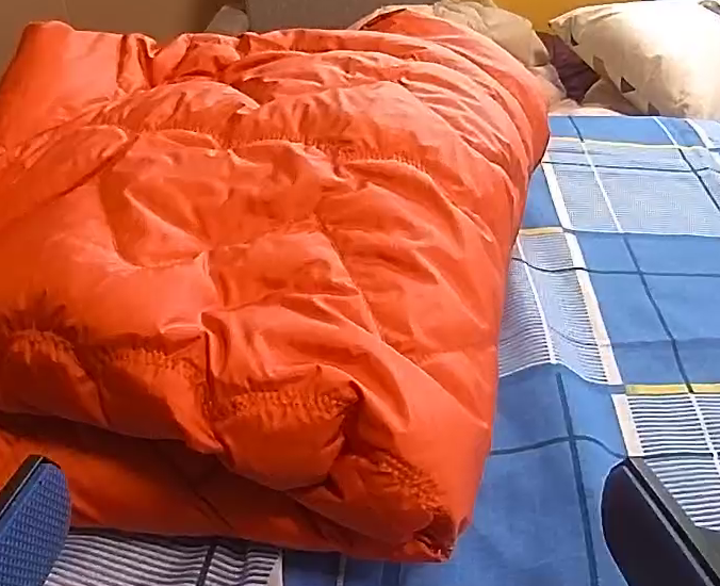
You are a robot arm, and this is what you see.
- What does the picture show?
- A puffy orange quilted item lies folded on a bed with a blue checked sheet, with a patterned white pillow behind it and gripper tips at the lower edges.
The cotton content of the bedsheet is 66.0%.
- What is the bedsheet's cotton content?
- The bedsheet's cotton content is 66.0%.
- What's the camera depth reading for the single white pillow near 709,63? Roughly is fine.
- 80 cm
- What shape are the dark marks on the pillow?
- Triangles.
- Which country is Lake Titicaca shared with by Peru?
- Bolivia.
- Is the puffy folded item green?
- No, it's orange.
